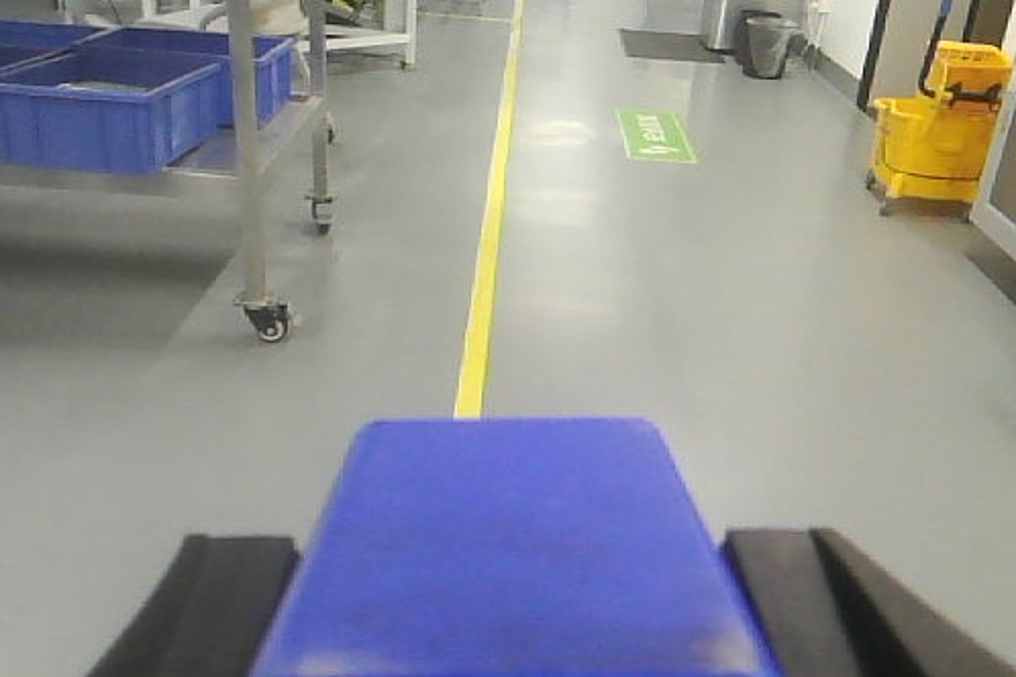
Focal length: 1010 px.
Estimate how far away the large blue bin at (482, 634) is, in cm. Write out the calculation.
True size ≈ 4.1 cm
Edge pixels: (270, 634), (759, 634)
Size in pixels = 759 - 270 = 489 px
Distance from the camera = focal length · true size / size in pixels = 1010 · 4.1 / 489 = 8.5 cm
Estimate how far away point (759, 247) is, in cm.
295.9
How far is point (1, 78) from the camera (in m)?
2.074
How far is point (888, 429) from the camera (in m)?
2.141
